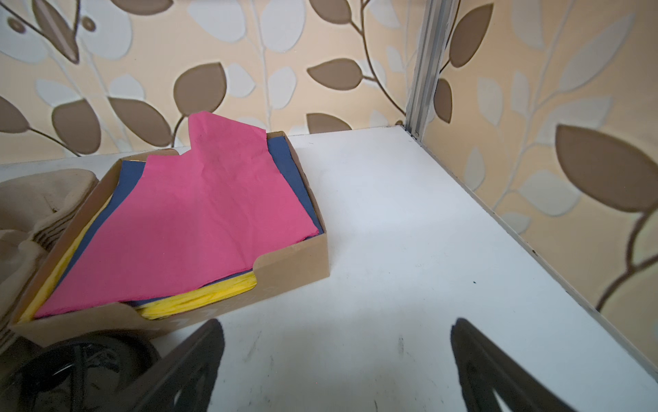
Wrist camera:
With respect to the gripper tips, the lateral displacement of the cardboard tray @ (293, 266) is 1.4 inches to the left.
The approach-axis offset between the TCP and the pink sheet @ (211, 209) is 4.6 inches.
The horizontal offset in the image from the tool tip to the pink sheet is 4.3 inches to the left.
From where the picture was taken, the cardboard tray is about 7.8 inches away.
